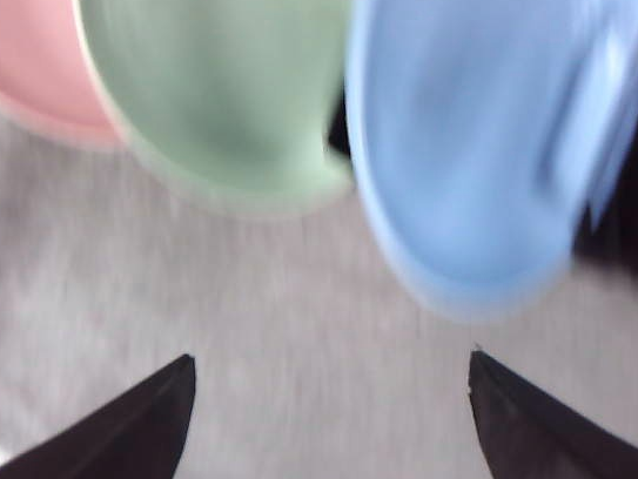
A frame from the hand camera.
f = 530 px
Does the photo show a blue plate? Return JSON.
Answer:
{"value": true}
